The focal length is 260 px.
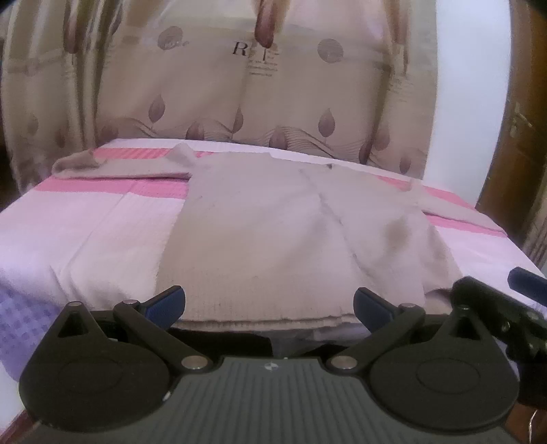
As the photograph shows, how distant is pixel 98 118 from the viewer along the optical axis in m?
0.584

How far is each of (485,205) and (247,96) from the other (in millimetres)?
1065

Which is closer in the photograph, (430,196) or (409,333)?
(409,333)

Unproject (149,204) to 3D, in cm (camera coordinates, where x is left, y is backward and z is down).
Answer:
(19.0, -35.6, -3.3)

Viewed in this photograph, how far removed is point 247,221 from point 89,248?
0.213 metres

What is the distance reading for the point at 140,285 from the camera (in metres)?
0.216

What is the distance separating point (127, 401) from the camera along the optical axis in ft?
0.126

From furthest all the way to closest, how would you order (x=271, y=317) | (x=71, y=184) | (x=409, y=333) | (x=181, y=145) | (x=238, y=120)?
(x=238, y=120)
(x=181, y=145)
(x=71, y=184)
(x=271, y=317)
(x=409, y=333)

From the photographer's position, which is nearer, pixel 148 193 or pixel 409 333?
pixel 409 333

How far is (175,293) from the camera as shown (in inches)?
4.77

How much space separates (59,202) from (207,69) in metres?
0.535

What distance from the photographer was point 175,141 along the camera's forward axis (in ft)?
2.191

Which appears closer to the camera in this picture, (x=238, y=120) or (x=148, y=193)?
(x=148, y=193)

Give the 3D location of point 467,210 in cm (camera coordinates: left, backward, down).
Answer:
(-58.0, -57.2, -4.5)

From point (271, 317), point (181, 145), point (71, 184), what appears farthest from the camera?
point (181, 145)

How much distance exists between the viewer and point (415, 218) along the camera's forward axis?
43.7cm

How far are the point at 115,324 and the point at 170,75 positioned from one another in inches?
29.38

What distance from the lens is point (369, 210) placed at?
0.431 meters

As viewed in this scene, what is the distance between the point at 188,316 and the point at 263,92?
0.643 metres

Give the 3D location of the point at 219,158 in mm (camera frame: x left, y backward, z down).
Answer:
(114, -532, -147)

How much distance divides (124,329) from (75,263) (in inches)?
8.25

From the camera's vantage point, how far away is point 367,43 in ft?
1.826

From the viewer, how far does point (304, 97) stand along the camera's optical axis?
2.150 feet
